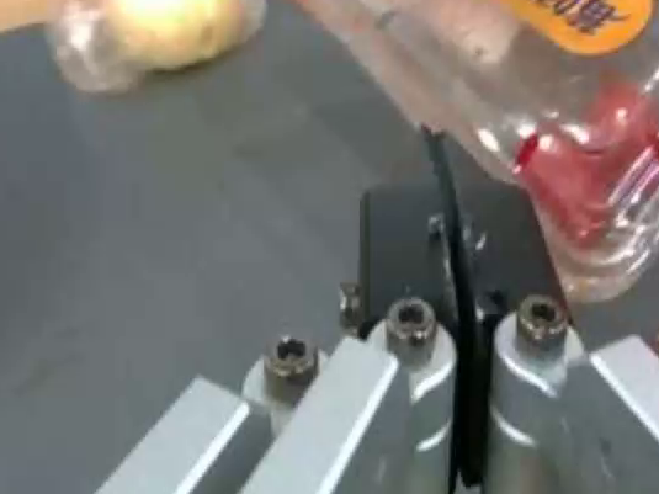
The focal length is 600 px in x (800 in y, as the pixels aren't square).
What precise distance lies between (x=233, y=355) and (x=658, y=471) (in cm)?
16.0

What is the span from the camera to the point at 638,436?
7.2 centimetres

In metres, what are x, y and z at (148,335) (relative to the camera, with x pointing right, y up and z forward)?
(-0.063, -0.023, 0.219)

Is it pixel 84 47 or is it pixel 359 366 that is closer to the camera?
pixel 359 366

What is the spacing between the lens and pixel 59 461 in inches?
7.51

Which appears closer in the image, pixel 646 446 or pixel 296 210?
pixel 646 446

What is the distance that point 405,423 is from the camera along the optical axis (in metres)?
0.090

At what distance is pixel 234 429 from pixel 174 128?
0.771 feet

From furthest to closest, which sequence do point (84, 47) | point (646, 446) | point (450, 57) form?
1. point (84, 47)
2. point (450, 57)
3. point (646, 446)

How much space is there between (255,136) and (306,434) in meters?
0.227

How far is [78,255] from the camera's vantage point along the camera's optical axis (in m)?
0.246

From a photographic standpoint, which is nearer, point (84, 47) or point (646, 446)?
point (646, 446)

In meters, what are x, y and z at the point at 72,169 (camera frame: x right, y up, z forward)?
(-0.116, 0.027, 0.281)

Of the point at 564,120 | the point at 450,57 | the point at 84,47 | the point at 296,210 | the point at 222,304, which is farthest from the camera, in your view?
the point at 84,47

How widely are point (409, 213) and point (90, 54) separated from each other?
255mm

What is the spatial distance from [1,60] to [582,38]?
318mm

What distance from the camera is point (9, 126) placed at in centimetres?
30.7

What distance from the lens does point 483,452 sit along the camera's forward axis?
0.104 metres

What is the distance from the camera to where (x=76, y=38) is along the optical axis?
0.320 m

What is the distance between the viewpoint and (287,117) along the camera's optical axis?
304 millimetres

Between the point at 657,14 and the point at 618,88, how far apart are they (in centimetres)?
2.7

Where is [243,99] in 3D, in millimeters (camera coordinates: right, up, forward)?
(-44, 59, 315)

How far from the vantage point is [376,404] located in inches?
3.16
